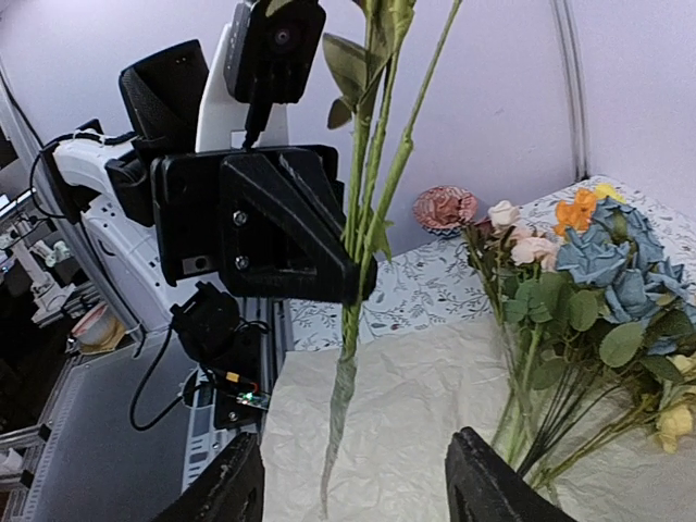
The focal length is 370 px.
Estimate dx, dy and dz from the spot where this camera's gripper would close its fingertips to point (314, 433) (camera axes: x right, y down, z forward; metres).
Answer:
(-0.042, 0.146, 0.300)

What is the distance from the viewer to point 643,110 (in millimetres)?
473

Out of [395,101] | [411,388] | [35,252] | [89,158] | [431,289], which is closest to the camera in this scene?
[89,158]

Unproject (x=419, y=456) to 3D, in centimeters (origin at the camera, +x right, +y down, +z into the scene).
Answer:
(6.9, 19.5, 33.1)

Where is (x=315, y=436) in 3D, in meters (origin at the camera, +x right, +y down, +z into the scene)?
(-0.039, 0.201, 0.389)

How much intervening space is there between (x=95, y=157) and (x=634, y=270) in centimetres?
53.2

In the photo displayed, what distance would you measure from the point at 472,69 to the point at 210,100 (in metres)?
0.578

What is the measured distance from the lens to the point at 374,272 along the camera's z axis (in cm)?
12.7

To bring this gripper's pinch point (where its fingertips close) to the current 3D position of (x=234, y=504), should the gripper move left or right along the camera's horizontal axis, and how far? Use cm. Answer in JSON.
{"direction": "left", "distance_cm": 2.7}

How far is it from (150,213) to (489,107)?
0.606 m

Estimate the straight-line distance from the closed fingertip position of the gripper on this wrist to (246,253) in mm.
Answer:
99

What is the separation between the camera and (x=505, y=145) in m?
0.661

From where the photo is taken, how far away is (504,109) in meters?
0.627

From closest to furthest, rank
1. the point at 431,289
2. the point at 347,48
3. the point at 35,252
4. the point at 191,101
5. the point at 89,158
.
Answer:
1. the point at 347,48
2. the point at 191,101
3. the point at 89,158
4. the point at 431,289
5. the point at 35,252

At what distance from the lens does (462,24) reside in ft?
1.765

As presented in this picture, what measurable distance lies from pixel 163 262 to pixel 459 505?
16.1 centimetres

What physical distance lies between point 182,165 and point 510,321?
15.40 inches

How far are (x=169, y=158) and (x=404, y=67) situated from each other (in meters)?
0.532

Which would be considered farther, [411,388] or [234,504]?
[411,388]

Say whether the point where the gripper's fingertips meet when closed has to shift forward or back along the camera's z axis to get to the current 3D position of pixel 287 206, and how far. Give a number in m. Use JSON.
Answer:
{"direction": "forward", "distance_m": 0.042}

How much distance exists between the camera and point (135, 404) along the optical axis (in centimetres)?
52.6

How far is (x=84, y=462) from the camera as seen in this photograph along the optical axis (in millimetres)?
432

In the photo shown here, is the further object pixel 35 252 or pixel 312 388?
pixel 35 252

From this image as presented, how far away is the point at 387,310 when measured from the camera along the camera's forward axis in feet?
1.783

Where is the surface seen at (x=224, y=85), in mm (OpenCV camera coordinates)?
(-58, -81, 153)

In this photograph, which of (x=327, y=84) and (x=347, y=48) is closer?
(x=347, y=48)

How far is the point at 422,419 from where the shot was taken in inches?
14.46
